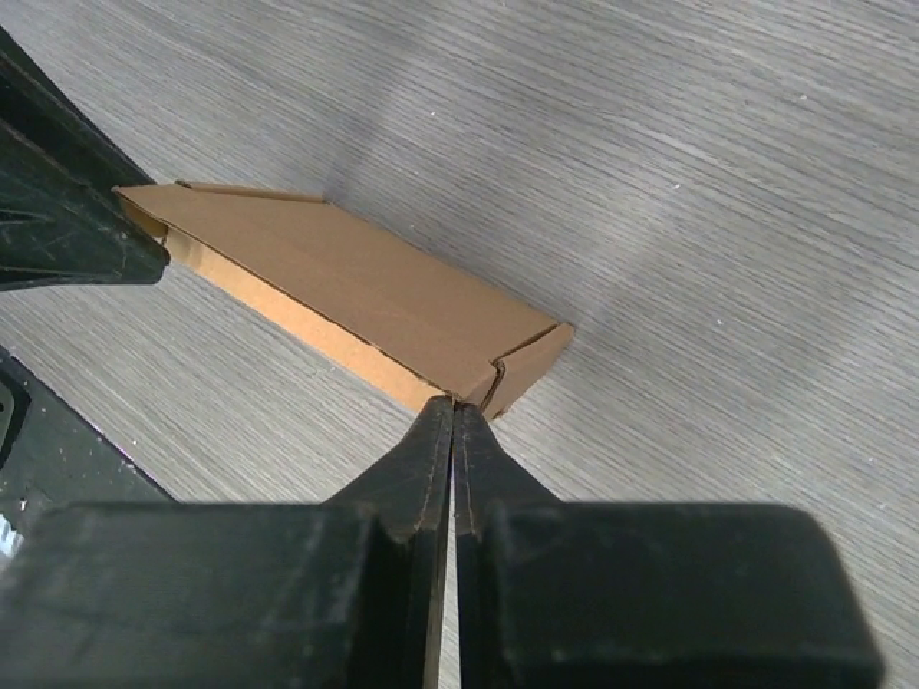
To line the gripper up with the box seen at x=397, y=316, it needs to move 0.6 inches left.
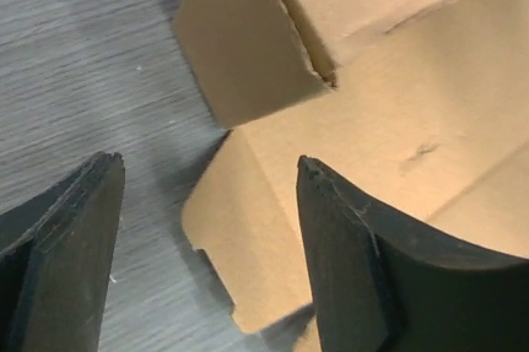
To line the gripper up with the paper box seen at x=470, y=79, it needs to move 5.4 inches right.
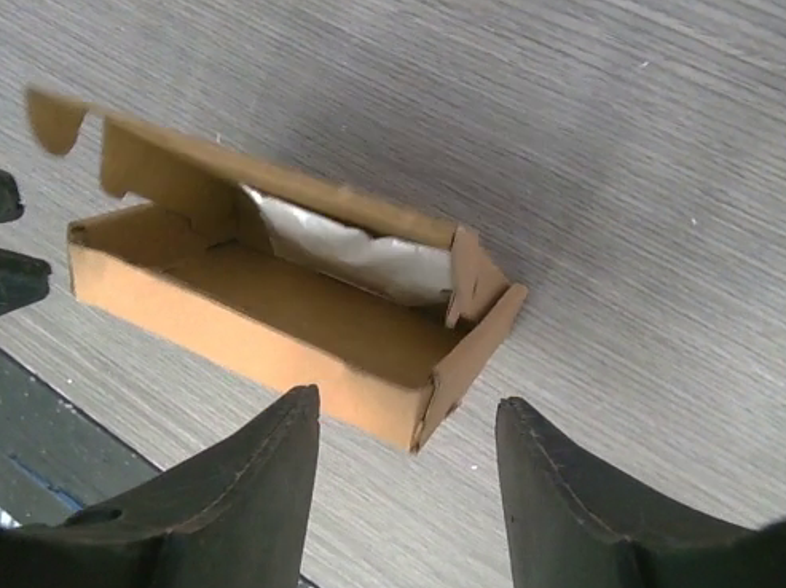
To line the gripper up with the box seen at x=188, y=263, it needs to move 3.2 inches left.
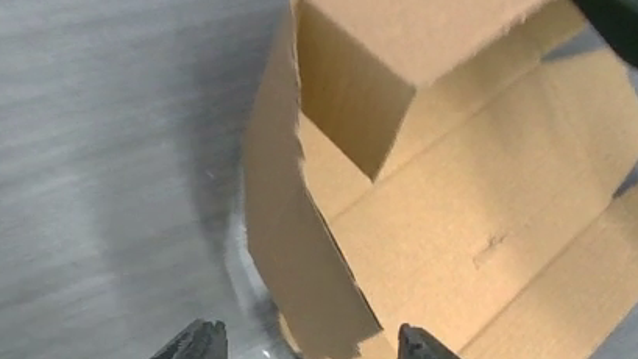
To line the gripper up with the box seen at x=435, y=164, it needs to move 2.3 inches right.
